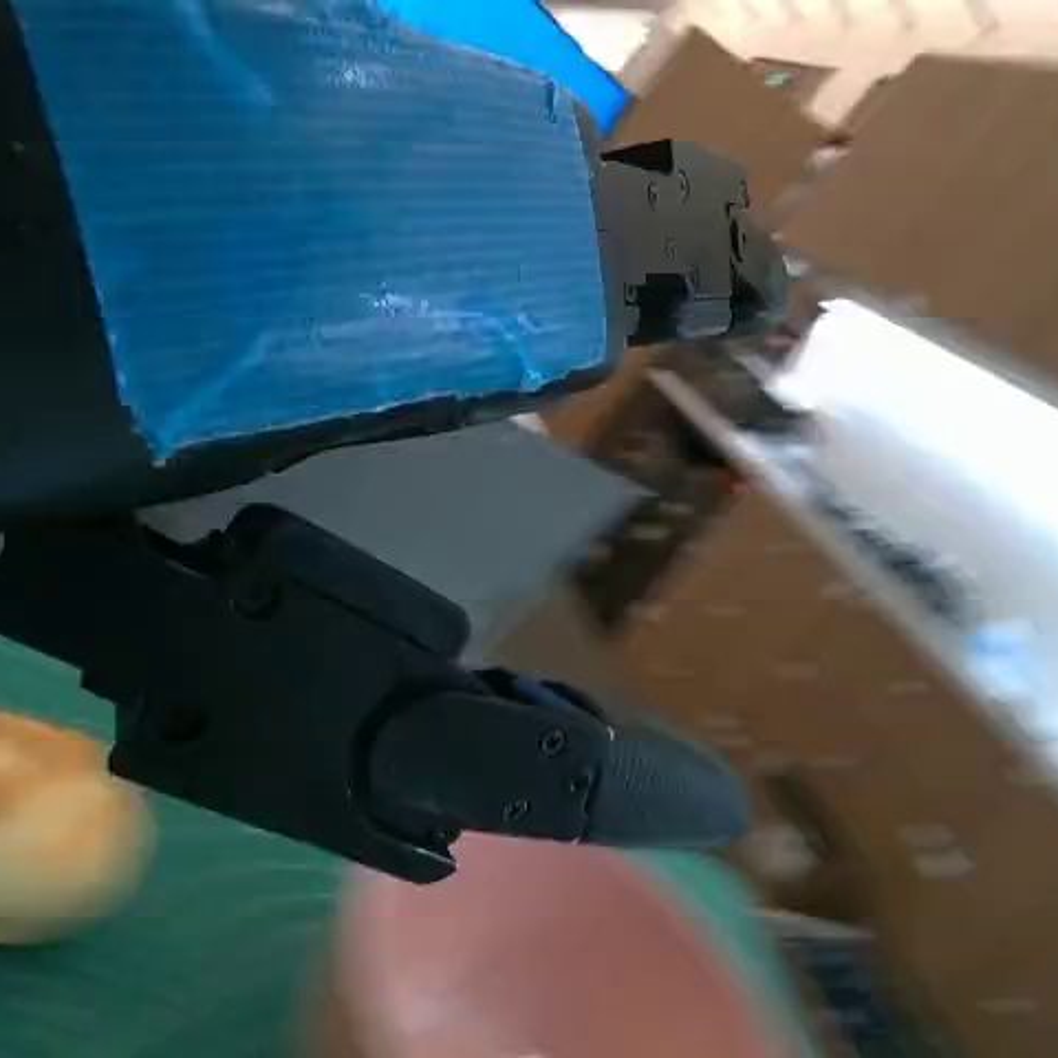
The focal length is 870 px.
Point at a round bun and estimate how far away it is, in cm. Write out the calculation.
Position in the image: (18, 827)
Opposite edges: (36, 719), (36, 942)
Apparent size = 942 − 719 = 223 px
Physical size ≈ 7.0 cm
Distance = focal length × physical size / apparent size = 870 × 7.0 / 223 = 27.3 cm
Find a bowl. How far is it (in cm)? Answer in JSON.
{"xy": [558, 970], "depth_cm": 38.7}
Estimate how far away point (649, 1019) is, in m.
0.383
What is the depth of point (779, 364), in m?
3.258
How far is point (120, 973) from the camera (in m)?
0.287
